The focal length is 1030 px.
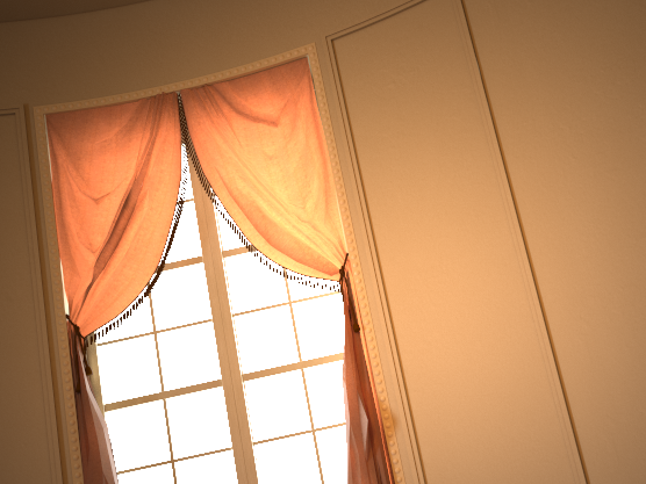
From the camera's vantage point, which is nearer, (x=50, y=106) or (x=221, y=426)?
(x=221, y=426)

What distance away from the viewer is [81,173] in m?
5.01

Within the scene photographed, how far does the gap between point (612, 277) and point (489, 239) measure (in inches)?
22.8

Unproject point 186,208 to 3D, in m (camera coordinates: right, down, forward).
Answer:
(-0.66, -0.16, 5.11)

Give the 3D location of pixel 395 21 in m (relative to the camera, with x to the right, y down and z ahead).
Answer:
(0.34, -1.02, 4.85)

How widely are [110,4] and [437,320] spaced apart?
2357mm

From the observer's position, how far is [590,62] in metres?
4.22

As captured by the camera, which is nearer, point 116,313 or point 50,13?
point 116,313

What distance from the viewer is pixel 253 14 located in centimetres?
516

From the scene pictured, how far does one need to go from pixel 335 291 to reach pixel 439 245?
0.64 metres

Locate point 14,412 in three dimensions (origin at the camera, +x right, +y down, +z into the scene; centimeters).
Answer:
(-133, 74, 453)

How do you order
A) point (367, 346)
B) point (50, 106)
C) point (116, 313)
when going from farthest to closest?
1. point (50, 106)
2. point (116, 313)
3. point (367, 346)

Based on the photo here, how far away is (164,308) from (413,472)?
4.91 feet

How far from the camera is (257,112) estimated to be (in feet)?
16.3

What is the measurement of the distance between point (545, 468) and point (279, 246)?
1551 mm

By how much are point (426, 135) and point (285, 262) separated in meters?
0.86

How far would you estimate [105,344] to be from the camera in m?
4.91

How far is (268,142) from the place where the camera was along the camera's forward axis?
4944mm

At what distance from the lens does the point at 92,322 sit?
4.72 m

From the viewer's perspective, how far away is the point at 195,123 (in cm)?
502

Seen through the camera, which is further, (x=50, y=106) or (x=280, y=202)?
(x=50, y=106)

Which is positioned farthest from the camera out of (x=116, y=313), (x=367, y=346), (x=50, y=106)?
(x=50, y=106)

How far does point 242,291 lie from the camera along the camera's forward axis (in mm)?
4910
